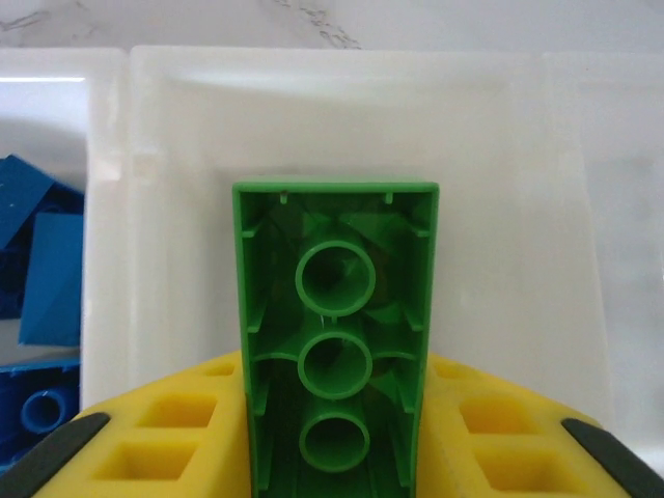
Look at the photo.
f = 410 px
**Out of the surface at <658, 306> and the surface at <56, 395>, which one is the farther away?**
That's the surface at <658, 306>.

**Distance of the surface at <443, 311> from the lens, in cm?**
It's about 19 centimeters away.

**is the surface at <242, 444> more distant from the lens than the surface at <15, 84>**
no

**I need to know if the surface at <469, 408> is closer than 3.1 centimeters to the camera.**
no

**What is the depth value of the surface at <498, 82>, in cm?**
About 12 centimeters from the camera.

